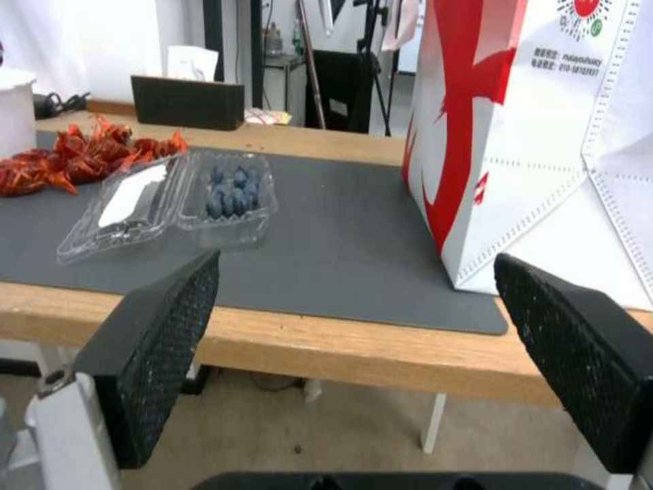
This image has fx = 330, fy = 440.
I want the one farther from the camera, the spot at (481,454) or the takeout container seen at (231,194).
The spot at (481,454)
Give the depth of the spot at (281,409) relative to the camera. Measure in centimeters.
~121.6 centimeters
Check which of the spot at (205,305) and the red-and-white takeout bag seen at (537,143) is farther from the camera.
The red-and-white takeout bag seen at (537,143)
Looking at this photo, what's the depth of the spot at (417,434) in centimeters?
~119.0 centimeters
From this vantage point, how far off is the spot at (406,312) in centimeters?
~28.9 centimeters
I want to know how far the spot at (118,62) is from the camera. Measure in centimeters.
~80.9 centimeters
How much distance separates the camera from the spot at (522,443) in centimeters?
~120.2 centimeters
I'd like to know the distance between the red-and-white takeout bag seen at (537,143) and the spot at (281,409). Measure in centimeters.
~113.1 centimeters
